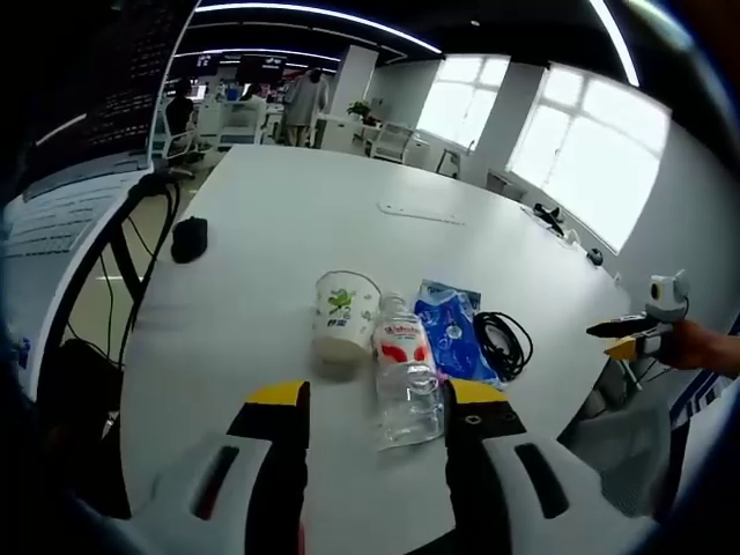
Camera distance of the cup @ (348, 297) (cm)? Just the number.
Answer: 23.2
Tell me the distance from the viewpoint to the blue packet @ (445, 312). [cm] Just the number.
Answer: 30.3
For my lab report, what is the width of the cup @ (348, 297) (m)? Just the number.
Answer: 0.057
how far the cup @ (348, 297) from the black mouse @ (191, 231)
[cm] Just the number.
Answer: 26.1
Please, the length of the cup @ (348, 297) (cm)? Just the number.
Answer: 9.3
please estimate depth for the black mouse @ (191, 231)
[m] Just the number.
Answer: 0.275
